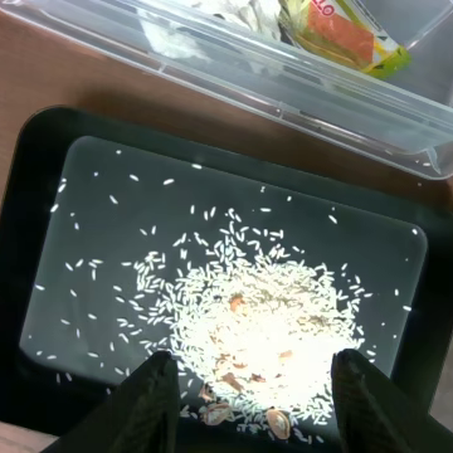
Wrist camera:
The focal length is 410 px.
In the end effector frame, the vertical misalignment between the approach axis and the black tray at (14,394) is 13.9 cm down.
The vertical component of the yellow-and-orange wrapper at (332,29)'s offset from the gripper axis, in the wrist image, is 7.1 cm up.
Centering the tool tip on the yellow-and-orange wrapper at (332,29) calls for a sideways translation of 5.1 cm right.
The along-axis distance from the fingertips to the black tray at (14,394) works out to 11.5 cm.
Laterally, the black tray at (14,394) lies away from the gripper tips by 15.1 cm left.
